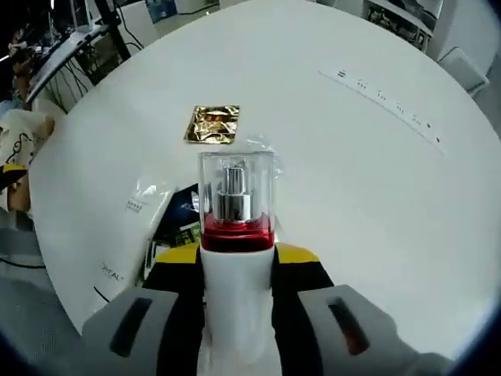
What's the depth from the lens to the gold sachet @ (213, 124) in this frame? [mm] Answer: Measured from the camera, the gold sachet @ (213, 124) is 244 millimetres away.
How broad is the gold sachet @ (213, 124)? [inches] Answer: The gold sachet @ (213, 124) is approximately 2.6 inches in width.
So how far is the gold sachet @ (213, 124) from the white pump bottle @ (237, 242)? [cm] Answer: Going straight from the gold sachet @ (213, 124) to the white pump bottle @ (237, 242) covers 18.5 centimetres.
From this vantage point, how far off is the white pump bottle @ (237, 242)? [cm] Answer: The range from the camera to the white pump bottle @ (237, 242) is 8.5 centimetres.
